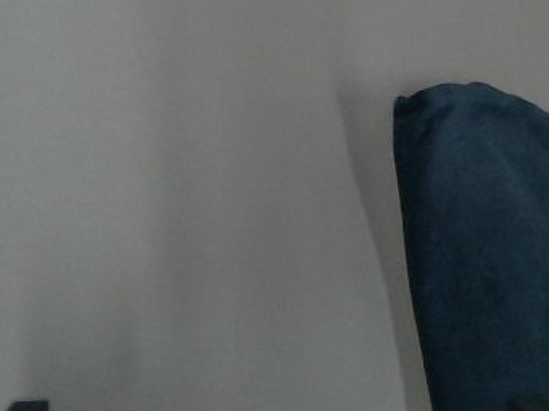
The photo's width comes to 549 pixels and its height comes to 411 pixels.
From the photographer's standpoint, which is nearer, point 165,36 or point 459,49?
point 165,36

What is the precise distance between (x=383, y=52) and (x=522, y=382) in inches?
5.20

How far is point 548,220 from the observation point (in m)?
0.31

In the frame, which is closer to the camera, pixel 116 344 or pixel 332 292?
pixel 116 344

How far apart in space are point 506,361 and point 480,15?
144 millimetres

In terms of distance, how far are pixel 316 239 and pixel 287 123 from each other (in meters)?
0.04

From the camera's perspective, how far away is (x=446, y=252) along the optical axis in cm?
28.2

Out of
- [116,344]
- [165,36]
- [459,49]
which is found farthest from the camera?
[459,49]

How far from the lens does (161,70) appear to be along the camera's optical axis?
257mm

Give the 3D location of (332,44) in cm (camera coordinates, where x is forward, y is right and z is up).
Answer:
(28.9, 2.3, 6.3)

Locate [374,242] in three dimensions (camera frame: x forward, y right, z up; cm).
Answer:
(27.5, 3.6, -1.3)

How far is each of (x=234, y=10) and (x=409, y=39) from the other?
0.08 m

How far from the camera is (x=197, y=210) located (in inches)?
9.81

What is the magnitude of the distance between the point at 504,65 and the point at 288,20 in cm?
10.2

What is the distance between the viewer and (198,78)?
0.860 feet

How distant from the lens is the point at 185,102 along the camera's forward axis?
0.26 meters

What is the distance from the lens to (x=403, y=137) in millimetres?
287

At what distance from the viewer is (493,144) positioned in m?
0.30

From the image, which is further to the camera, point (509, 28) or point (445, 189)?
point (509, 28)

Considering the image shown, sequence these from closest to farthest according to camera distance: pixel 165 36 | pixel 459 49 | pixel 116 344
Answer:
pixel 116 344
pixel 165 36
pixel 459 49

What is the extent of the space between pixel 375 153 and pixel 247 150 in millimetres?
53

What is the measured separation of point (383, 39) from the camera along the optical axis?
300mm

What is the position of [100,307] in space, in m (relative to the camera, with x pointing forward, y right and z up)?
(0.229, -0.053, -0.031)
